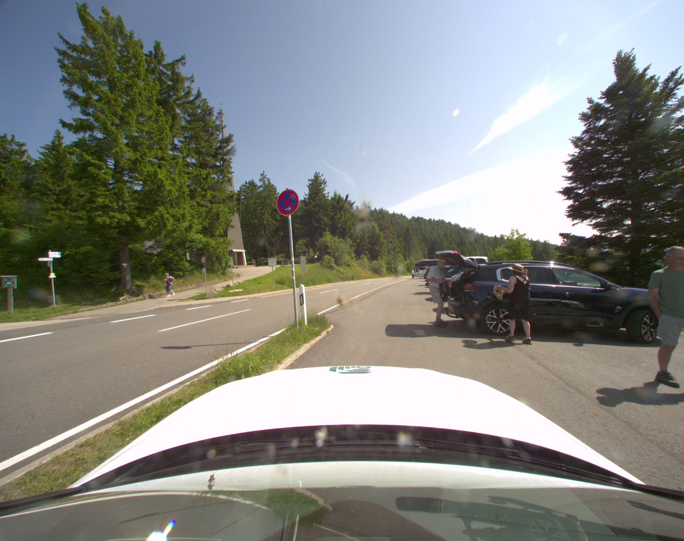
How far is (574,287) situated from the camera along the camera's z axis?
5551 mm

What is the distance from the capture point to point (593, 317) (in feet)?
17.7

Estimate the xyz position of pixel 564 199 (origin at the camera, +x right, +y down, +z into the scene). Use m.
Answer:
(12.49, -3.96, 14.72)

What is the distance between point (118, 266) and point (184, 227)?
5.69m

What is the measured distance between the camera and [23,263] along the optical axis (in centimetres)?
1675

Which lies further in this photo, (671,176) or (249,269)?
(249,269)

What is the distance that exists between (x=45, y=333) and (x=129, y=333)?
303 centimetres

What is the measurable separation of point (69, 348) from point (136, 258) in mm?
15508

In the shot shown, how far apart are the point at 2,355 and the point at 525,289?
1041cm

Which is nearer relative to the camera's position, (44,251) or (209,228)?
(44,251)

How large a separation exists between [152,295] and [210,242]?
6.46 m

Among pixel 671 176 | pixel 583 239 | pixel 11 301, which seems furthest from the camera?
pixel 11 301

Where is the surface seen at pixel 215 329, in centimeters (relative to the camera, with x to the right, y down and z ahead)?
(-356, 161, 694)

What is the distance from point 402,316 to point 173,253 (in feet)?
69.1

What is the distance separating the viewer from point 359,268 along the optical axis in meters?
59.3

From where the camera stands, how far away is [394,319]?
25.1ft

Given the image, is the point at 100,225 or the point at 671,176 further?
the point at 100,225

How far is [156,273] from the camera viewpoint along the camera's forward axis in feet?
68.2

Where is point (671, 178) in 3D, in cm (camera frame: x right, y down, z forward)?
(1268, -348, 998)

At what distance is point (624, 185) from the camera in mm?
11232

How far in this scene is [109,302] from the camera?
15.9 meters

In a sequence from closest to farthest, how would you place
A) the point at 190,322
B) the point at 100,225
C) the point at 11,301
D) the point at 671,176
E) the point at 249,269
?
the point at 190,322
the point at 671,176
the point at 11,301
the point at 100,225
the point at 249,269

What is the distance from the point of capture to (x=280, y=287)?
25.2 metres
